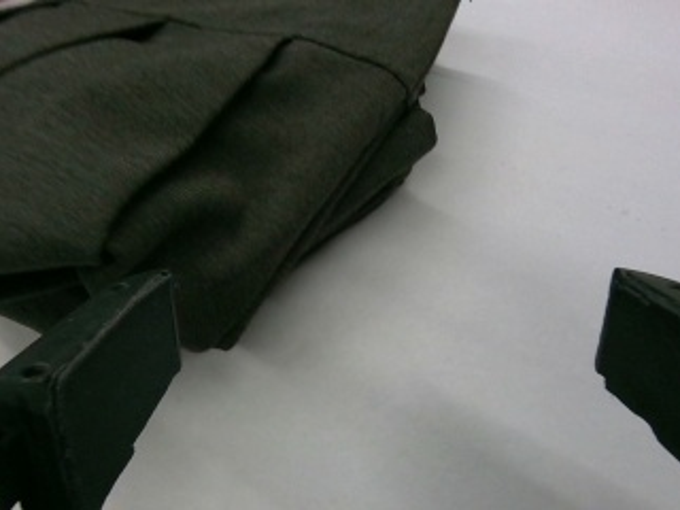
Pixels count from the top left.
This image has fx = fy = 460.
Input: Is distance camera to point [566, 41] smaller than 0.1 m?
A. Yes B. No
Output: B
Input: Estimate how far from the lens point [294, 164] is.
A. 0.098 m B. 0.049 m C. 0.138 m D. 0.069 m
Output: C
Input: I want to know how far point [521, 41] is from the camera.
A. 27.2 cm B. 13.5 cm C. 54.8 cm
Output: A
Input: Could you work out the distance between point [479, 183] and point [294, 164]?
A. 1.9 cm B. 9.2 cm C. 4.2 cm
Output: B
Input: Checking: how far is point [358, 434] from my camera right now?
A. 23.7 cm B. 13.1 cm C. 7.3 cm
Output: B
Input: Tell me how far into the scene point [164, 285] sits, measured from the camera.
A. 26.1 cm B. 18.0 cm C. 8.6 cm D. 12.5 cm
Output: C
